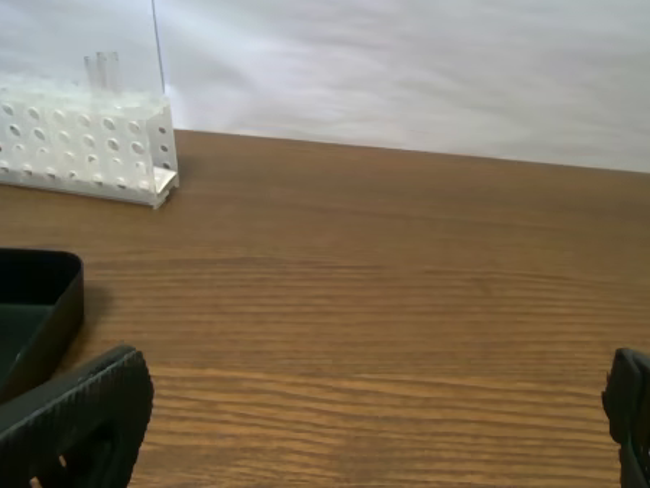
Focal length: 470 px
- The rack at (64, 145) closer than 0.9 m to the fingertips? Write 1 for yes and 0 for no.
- 1
